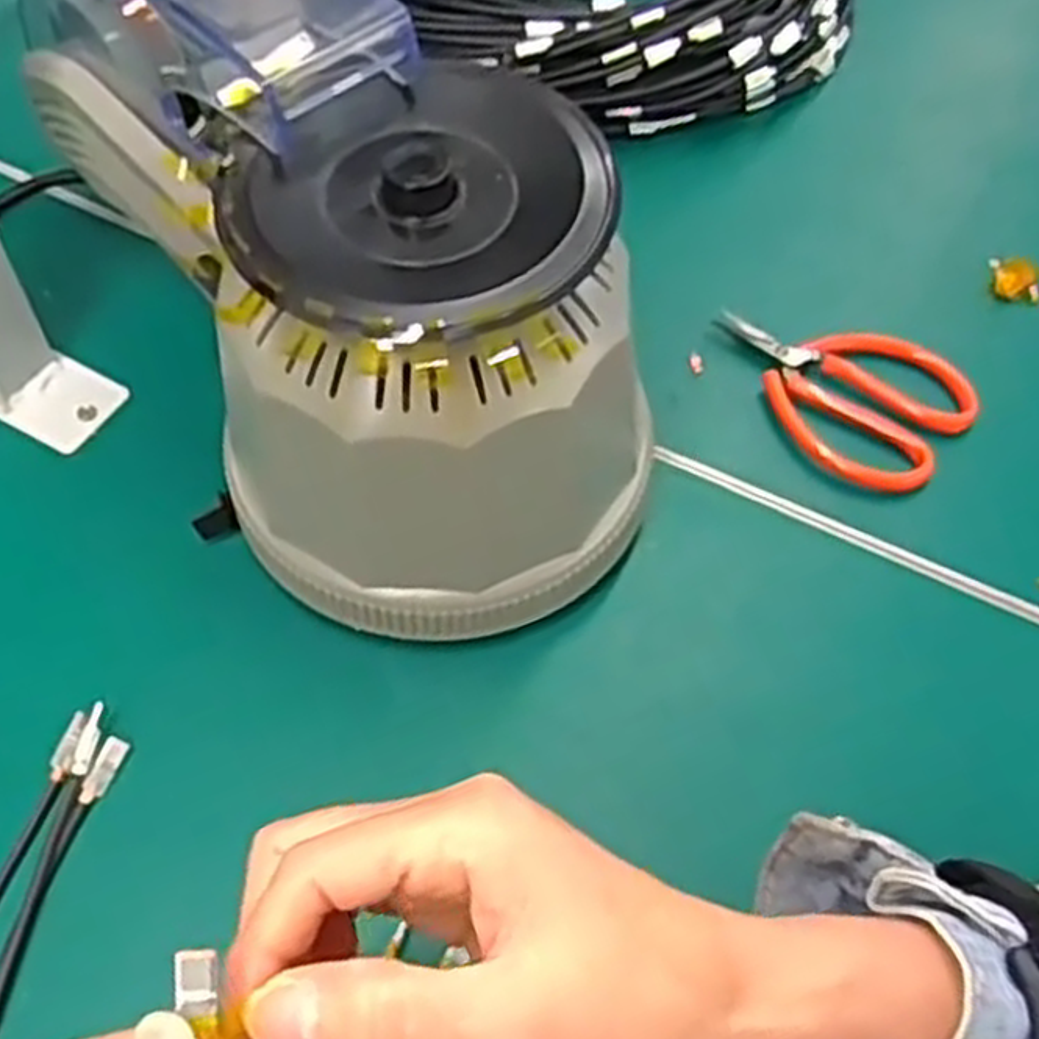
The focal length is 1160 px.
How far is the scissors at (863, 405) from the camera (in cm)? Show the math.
Edge pixels: (716, 319), (980, 413)
Real size parallel to the image plane ~ 11.8 cm
Size in the image = sqrt((980 - 716)**2 + (413 - 319)**2) = 280 px
Depth = focal length * real size / size in the image = 1160 * 11.8 / 280 = 48.9 cm
